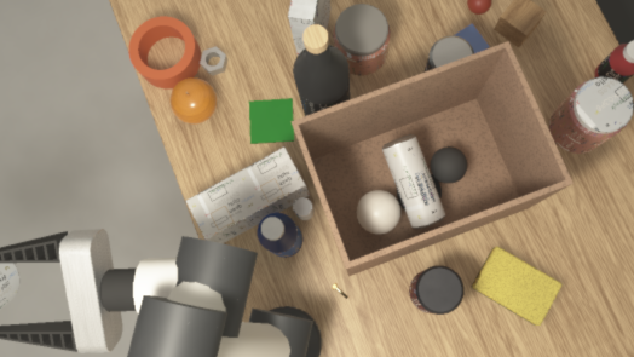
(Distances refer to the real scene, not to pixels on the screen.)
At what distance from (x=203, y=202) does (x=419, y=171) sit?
0.316 metres

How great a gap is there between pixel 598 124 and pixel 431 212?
262 mm

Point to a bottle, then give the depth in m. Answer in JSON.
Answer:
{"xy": [321, 73], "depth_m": 0.853}

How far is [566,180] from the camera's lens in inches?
32.12

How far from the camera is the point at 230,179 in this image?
97.3 cm

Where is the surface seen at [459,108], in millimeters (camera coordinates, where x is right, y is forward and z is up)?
(229, 1064, 113)

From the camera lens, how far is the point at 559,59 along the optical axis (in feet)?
3.517

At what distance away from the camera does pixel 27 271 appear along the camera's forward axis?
6.634 feet

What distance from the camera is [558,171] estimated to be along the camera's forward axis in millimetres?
829

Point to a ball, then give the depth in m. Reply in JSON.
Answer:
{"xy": [479, 1], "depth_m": 1.059}

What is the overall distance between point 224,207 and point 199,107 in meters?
0.173

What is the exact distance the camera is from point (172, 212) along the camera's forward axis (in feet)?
6.654

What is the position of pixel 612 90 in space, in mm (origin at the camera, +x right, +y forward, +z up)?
(416, 926, 124)

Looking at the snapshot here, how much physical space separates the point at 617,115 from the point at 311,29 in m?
0.455

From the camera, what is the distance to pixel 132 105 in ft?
6.889

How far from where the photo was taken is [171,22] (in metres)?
1.074
